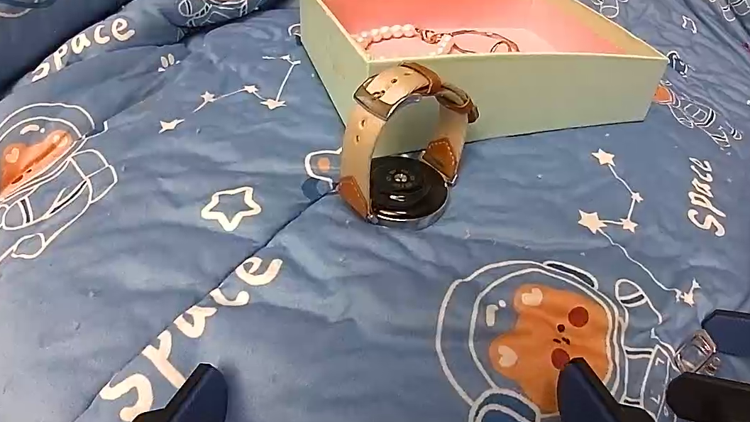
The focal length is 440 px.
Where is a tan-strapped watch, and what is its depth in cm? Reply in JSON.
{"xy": [387, 191], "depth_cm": 17.2}
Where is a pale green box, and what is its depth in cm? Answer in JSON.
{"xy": [521, 92], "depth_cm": 19.8}
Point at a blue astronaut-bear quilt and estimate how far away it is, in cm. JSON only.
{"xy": [84, 159], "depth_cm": 16.2}
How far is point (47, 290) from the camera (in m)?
0.117
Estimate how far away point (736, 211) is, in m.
0.194
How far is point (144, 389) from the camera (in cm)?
10.3
